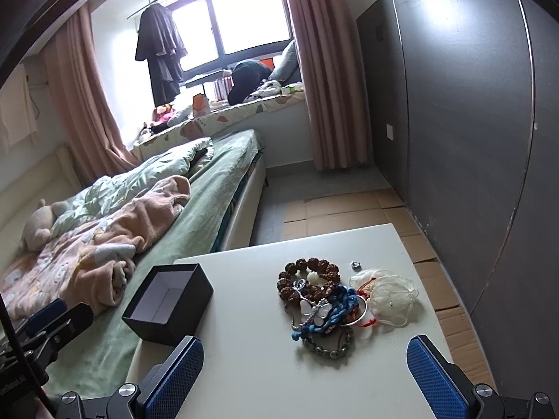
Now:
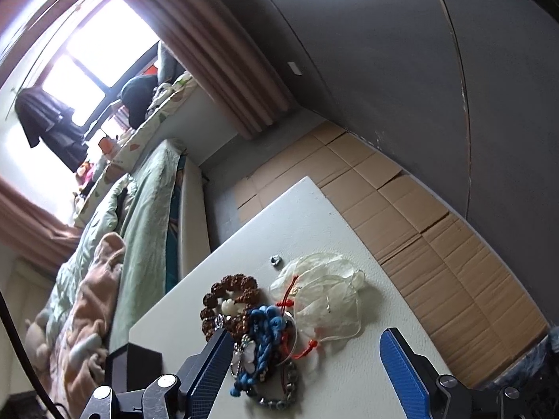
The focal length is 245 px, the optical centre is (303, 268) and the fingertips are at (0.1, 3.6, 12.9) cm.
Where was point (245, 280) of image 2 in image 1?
[332, 266]
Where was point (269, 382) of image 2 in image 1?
[327, 337]
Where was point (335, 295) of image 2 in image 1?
[397, 298]
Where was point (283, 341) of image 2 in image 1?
[353, 312]
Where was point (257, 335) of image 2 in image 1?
[335, 302]
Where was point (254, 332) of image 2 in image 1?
[333, 299]
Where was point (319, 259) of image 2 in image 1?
[391, 274]
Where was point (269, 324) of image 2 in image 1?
[347, 298]
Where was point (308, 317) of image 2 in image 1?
[376, 303]
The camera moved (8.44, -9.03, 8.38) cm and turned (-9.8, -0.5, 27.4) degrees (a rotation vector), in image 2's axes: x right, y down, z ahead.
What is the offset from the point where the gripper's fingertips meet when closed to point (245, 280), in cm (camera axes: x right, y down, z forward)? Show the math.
Same point in image 1: (332, 266)
Lens distortion: small
With the camera's turn undone = (332, 266) rotated by (9.8, 0.5, -27.4) degrees = (320, 211)
Shift in x = 320 - 245 = 75 px
Pixels from centre = 320 - 303 = 17 px
Depth = (focal length * move right - pixels from centre * move ahead) / shift = (245 * 8.44 - 17 * 8.38) / 75 = (2067.8 - 142.46) / 75 = 1925.34 / 75 = 25.7 cm
Right of the camera ~ -6.3 cm
Down from the camera ~ 1.3 cm
Offset = (right, down, depth) - fingertips = (-6.3, 1.3, 25.7) - (0.1, 3.6, 12.9) = (-6.4, -2.3, 12.8) cm
Between the fingers? no
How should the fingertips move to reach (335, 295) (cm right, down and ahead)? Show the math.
Same point in image 1: (397, 298)
Lens distortion: small
With the camera's turn undone = (397, 298) rotated by (9.8, 0.5, -27.4) degrees = (394, 210)
Shift in y = 210 - 295 = -85 px
Pixels from centre = 210 - 268 = -58 px
Depth = (focal length * move down - pixels from centre * move ahead) / shift = (245 * (-9.03) - (-58) * 8.38) / (-85) = (-2212.35 - (-486.04)) / (-85) = -1726.31 / (-85) = 20.3 cm
Right of the camera = (x - centre x) * depth / focal length = (335 - 303) * 20.3 / 245 = 2.7 cm
Down from the camera = (y - centre y) * depth / focal length = (295 - 268) * 20.3 / 245 = 2.2 cm
Offset = (right, down, depth) - fingertips = (2.7, 2.2, 20.3) - (0.1, 3.6, 12.9) = (2.6, -1.4, 7.4) cm
Between the fingers? no
